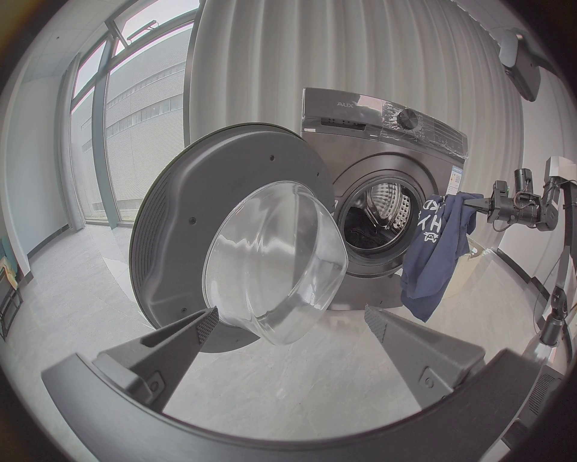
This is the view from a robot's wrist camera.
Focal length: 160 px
At what distance from the camera does the surface at (338, 350) appear?
(A) 51.4 centimeters (B) 35.6 centimeters (C) 74.1 centimeters
Answer:
A
What is the direct line distance between the surface at (338, 350) and the surface at (376, 182)?
(A) 121.7 centimeters (B) 63.3 centimeters
Answer:
B
What depth does the camera see the surface at (249, 165) at?
(A) 33.4 centimeters (B) 62.8 centimeters (C) 17.8 centimeters
Answer:
C
What's the distance to the surface at (230, 186) from the camera position?
(A) 17.0 centimeters (B) 27.7 centimeters (C) 45.2 centimeters
Answer:
A
How much distance separates the camera from the surface at (376, 182)?
(A) 20.7 centimeters (B) 40.9 centimeters
Answer:
B
